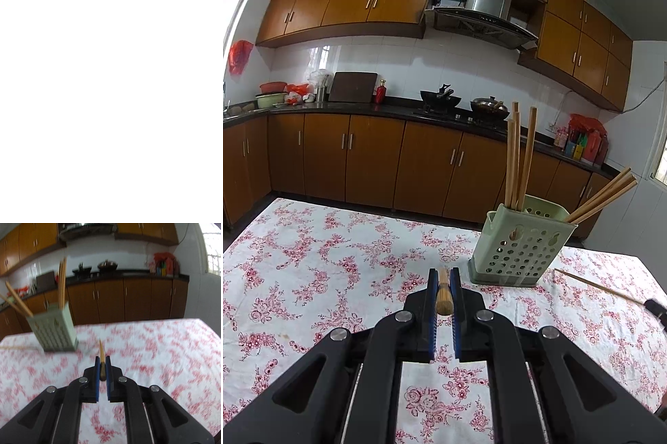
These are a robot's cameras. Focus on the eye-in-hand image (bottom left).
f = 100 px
the holder @ (54, 332) z-depth	26.2 centimetres
far object point (49, 388) vs point (115, 348)	point (115, 348)
extra camera distance point (141, 279) compared to point (145, 330)	84.6 centimetres
lens-to-point (19, 320) distance	134.3 centimetres
foreground pick, point (114, 283) vs point (109, 412)	point (109, 412)
distance from point (114, 283) to the holder @ (54, 332)	118.4 centimetres
line length point (49, 388) to point (109, 412)	15.6 centimetres
